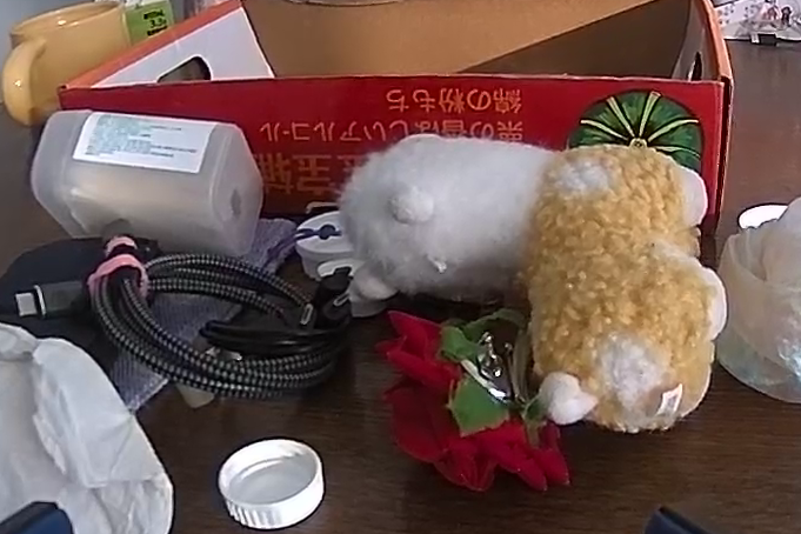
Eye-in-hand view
Question: The white-and-yellow plush toy is the destination. Which way should the white bottle cap located at (273, 482) be pushed: left or right?
A) left
B) right
Answer: B

Question: In the image, should the white-and-yellow plush toy move up or down to reach the white bottle cap located at (273, 482)?
A) down
B) up
Answer: A

Question: is the white bottle cap located at (273, 482) too wide for a gripper opening of 10 millimetres?
A) No
B) Yes
Answer: B

